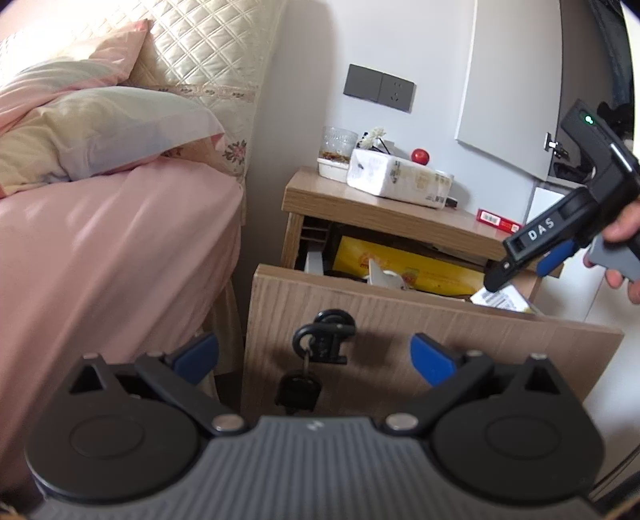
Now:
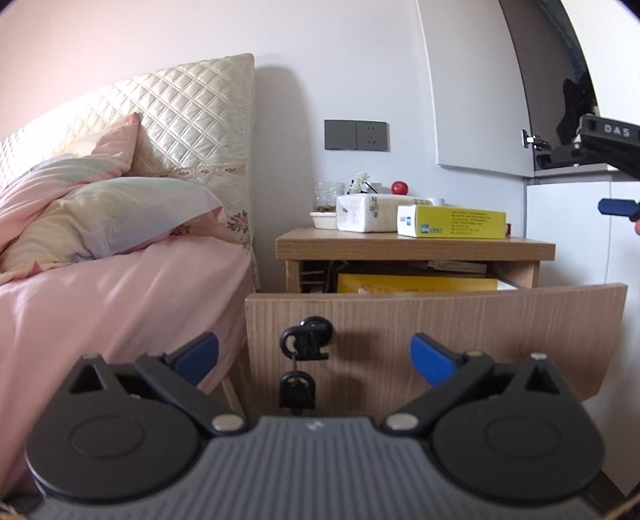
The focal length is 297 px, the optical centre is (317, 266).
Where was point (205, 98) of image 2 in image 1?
[227, 14]
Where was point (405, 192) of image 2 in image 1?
[425, 162]
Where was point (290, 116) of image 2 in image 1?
[314, 52]
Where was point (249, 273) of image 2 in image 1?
[239, 211]
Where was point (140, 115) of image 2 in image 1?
[151, 22]
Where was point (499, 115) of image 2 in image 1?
[529, 111]
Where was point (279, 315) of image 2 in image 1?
[295, 300]
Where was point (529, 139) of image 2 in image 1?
[551, 144]
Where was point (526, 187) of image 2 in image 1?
[535, 188]
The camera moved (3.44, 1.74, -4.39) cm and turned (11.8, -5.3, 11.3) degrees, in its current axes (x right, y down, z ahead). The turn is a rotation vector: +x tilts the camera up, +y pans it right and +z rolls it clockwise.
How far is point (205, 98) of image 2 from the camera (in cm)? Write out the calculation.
Same point in image 1: (227, 14)
Lens distortion: too large to triangulate
Depth ≈ 58.4 cm
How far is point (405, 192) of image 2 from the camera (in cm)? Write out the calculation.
Same point in image 1: (425, 162)
Lens distortion: too large to triangulate
Depth ≈ 48.4 cm
